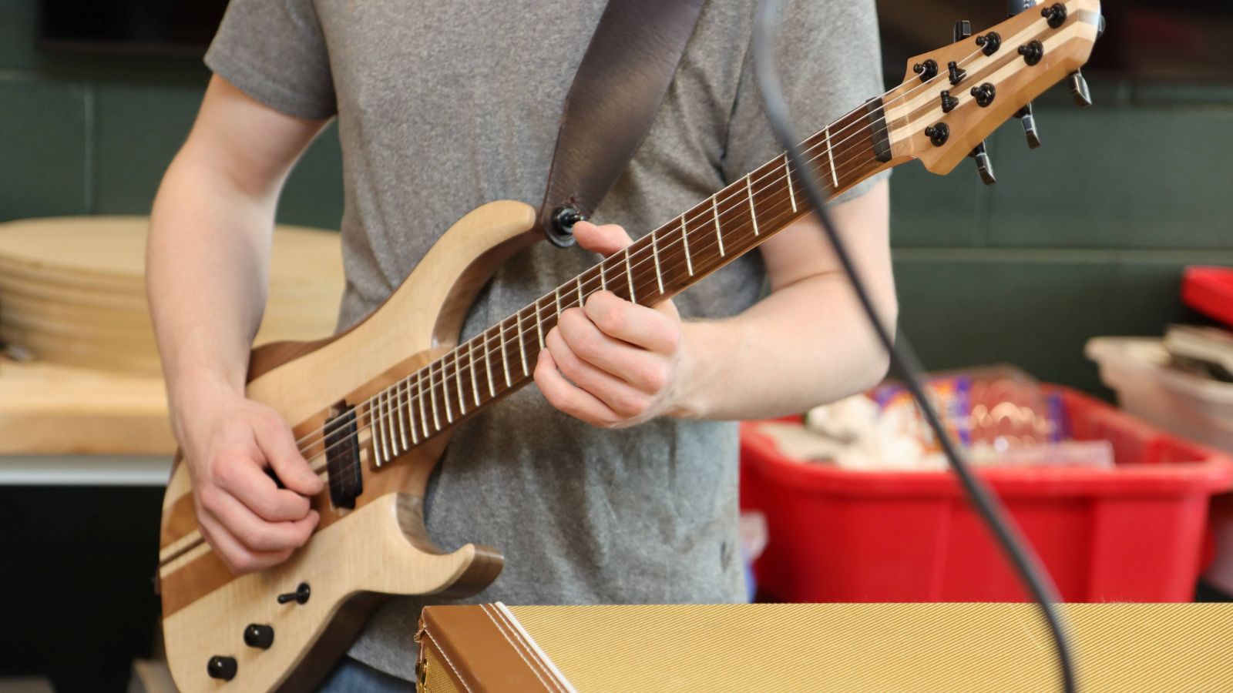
Prompt: Work out whether the spot at <209, 438> or the guitar neck at <632, 280> is the more distant one.
Response: The spot at <209, 438>.

Prompt: distance from the guitar neck at <632, 280> to the spot at <438, 211>?
Response: ~0.30 m.

Prompt: distance from the spot at <367, 511> to the spot at <209, 438>?
Response: ~0.18 m.

Prompt: At what distance from the camera does the spot at <488, 295> appear?
Response: ~1.72 m.

Prompt: distance from camera to the spot at <367, 511>?
Response: ~1.72 m.

Prompt: please estimate depth for the spot at <438, 211>
Response: ~1.74 m.

